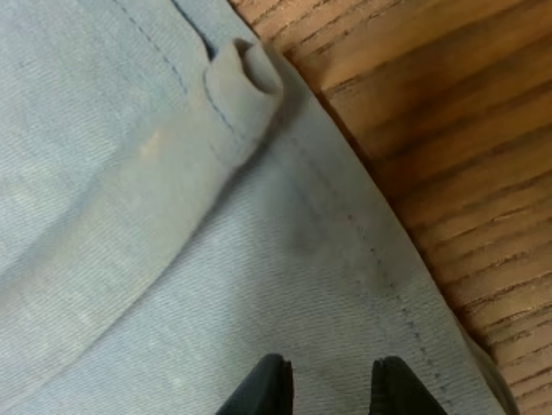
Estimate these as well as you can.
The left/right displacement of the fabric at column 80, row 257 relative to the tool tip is 0.062 m to the left.
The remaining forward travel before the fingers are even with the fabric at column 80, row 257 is 0.038 m.
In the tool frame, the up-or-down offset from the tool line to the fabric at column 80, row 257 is 0.003 m up.
